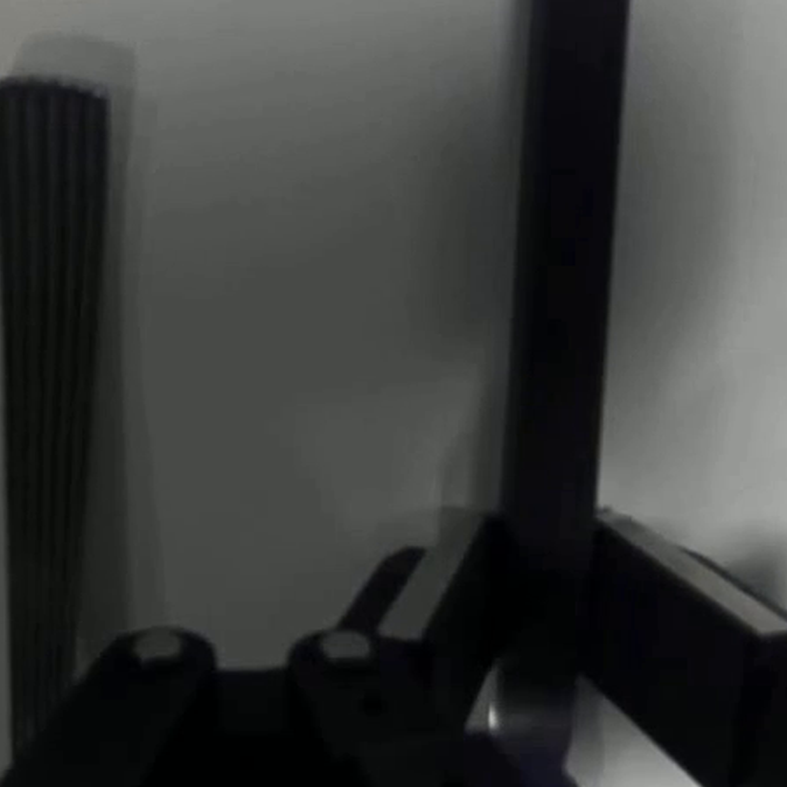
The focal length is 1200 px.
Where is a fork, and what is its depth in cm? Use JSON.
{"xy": [574, 170], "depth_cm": 14.3}
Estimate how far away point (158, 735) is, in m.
0.111
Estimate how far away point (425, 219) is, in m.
0.149
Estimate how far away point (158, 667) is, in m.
0.124
